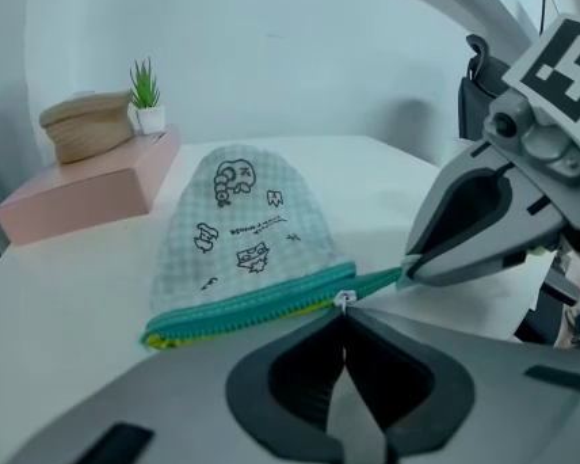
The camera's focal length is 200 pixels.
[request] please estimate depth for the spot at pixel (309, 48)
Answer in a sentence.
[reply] That's 454 mm.
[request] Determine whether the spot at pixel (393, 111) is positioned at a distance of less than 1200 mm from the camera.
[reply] Yep.
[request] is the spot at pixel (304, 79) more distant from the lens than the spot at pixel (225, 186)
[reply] Yep.
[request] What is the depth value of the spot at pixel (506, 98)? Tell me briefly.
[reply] About 61 mm from the camera.
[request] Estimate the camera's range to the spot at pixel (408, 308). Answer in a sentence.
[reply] It's 124 mm away.
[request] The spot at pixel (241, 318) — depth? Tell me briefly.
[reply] Around 126 mm.
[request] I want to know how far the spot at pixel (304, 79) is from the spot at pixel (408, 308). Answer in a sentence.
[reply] I get 634 mm.
